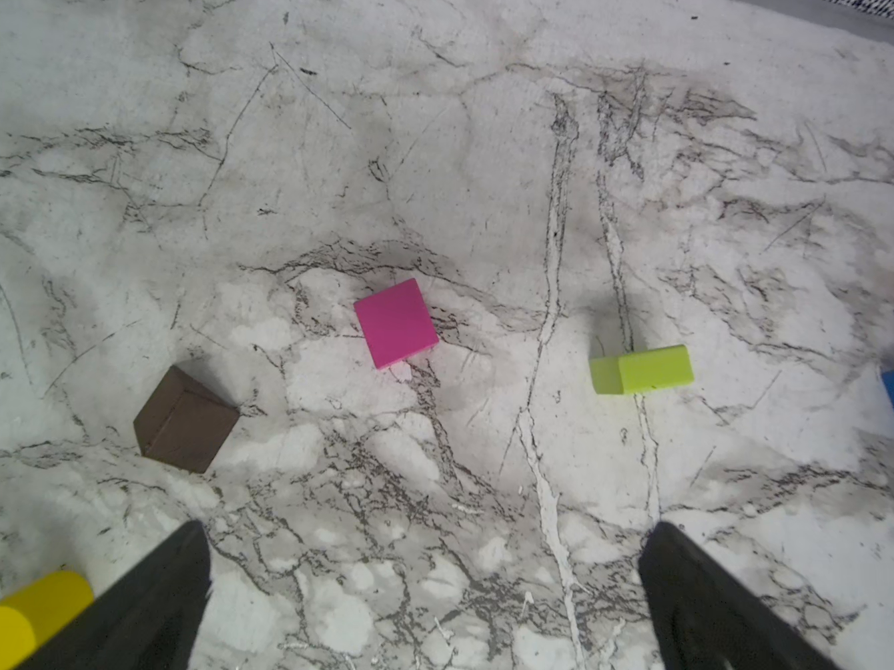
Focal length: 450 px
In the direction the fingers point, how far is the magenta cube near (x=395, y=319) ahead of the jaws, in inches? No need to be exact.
4 in
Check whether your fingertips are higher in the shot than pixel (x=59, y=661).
yes
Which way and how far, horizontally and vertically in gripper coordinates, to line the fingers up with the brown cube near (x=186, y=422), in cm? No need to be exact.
10 cm to the left; 4 cm down
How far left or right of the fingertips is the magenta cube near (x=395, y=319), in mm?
11 mm to the left
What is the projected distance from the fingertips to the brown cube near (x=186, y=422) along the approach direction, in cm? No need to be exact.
8 cm
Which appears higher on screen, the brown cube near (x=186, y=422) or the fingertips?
the brown cube near (x=186, y=422)
